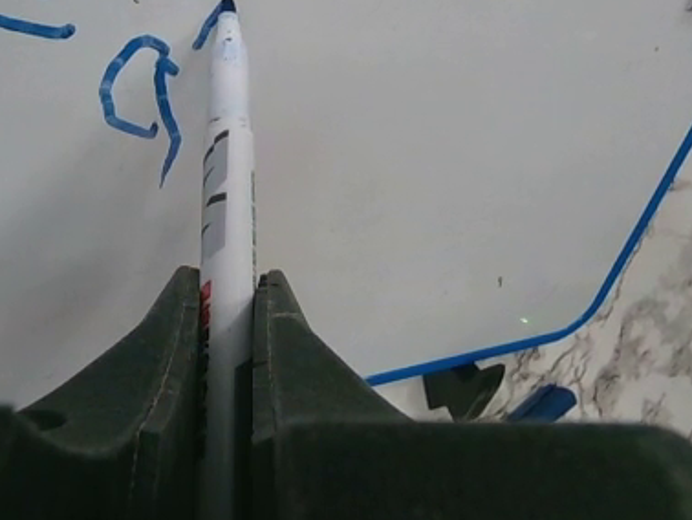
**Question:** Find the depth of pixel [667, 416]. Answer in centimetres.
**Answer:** 40.8 cm

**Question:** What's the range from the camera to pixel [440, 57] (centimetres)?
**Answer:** 19.2 cm

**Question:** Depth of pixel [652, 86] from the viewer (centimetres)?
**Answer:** 25.0 cm

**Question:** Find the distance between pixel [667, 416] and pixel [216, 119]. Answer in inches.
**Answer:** 13.8 in

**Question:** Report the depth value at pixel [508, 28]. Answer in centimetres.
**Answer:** 19.8 cm

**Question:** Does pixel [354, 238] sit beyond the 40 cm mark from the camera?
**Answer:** No

